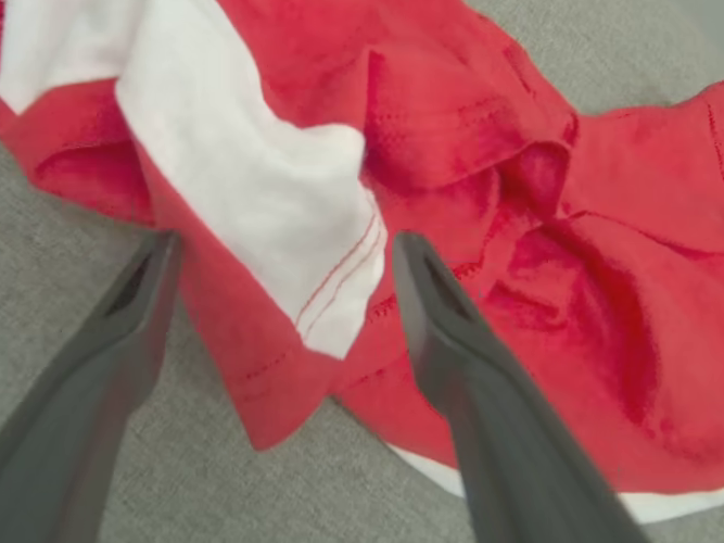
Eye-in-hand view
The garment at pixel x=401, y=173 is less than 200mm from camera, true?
yes
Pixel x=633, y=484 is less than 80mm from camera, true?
no
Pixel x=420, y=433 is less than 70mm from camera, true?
no
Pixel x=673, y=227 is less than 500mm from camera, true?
yes
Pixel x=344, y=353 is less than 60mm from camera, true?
no
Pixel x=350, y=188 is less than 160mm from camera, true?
yes
